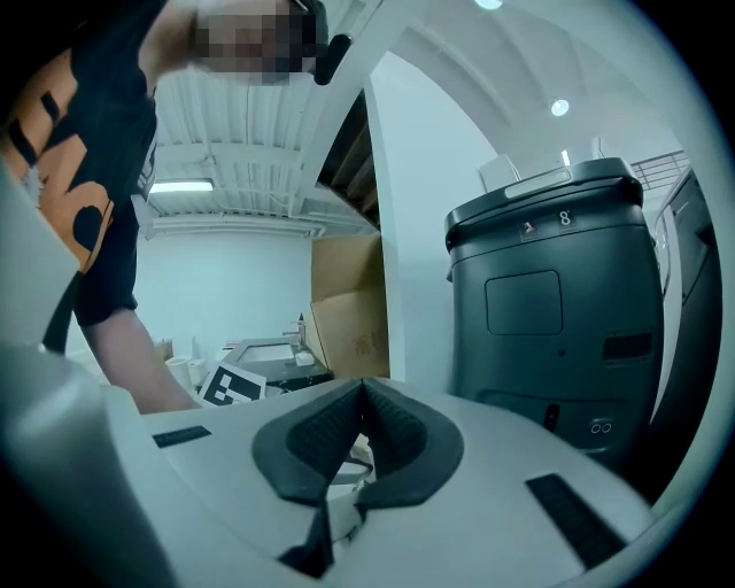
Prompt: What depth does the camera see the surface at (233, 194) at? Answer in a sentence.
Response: The distance from the camera to the surface at (233, 194) is 2.02 metres.

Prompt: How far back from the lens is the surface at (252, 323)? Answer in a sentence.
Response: The surface at (252, 323) has a depth from the camera of 2.62 metres.

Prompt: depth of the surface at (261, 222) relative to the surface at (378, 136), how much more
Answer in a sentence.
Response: Behind the surface at (378, 136), at a greater camera distance, sits the surface at (261, 222), by 1.90 metres.

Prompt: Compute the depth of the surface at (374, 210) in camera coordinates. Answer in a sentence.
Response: The distance between the lens and the surface at (374, 210) is 2.22 metres.

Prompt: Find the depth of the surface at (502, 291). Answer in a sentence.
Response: The scene depth at the surface at (502, 291) is 0.32 metres.

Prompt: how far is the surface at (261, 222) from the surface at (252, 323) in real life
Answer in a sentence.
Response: The distance separating the surface at (252, 323) and the surface at (261, 222) is roughly 1.73 metres.

